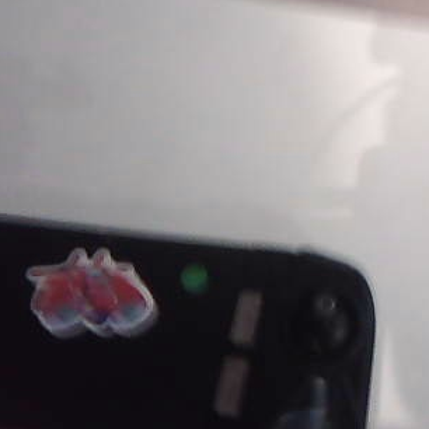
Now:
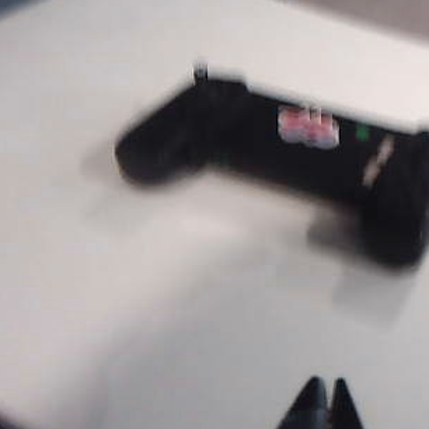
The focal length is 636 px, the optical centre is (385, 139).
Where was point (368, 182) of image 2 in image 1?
[228, 409]
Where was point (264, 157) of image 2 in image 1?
[19, 404]
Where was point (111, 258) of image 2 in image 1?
out of view
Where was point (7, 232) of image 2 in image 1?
out of view
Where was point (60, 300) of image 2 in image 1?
out of view
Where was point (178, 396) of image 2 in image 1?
out of view
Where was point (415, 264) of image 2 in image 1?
out of view
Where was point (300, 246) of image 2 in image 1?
out of view
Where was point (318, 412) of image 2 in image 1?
on the gripper
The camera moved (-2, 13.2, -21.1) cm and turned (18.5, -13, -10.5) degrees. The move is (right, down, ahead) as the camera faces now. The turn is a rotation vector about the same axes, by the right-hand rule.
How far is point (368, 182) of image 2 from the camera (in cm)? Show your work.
Match in image 1: (228, 409)
Lens distortion: small
With the camera's turn undone = (228, 409) rotated by (-18.5, 13, 10.5) degrees = (284, 652)
Parallax in y = 652 - 182 = 470 px
Pixels from centre = 652 - 139 = 513 px
Depth = (focal length * move down - pixels from centre * move ahead) / parallax = (636 * 13.2 - 513 * (-21.1)) / 470 = (8395.2 - (-10824.3)) / 470 = 19219.5 / 470 = 40.9 cm
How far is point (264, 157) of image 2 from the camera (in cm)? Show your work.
Match in image 1: (19, 404)
Lens distortion: small
With the camera's turn undone = (19, 404) rotated by (-18.5, 13, 10.5) degrees = (82, 570)
Parallax in y = 570 - 157 = 413 px
Pixels from centre = 570 - 139 = 431 px
Depth = (focal length * move down - pixels from centre * move ahead) / parallax = (636 * 13.2 - 431 * (-21.1)) / 413 = (8395.2 - (-9094.1)) / 413 = 17489.3 / 413 = 42.3 cm
